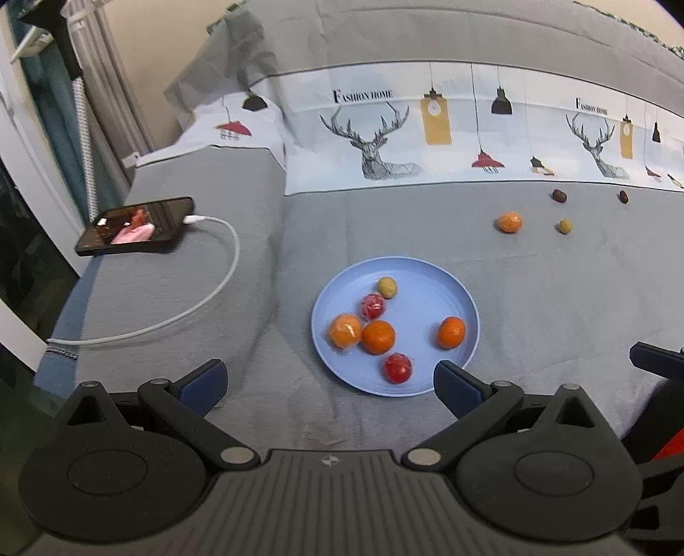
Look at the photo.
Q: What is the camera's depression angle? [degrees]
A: about 48 degrees
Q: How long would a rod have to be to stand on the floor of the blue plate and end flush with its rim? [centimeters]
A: about 2.0 centimeters
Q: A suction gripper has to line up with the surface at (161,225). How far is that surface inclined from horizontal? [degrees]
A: about 5 degrees
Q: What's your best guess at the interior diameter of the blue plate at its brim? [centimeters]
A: about 18.4 centimeters
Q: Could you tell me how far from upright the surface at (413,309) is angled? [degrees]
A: about 88 degrees
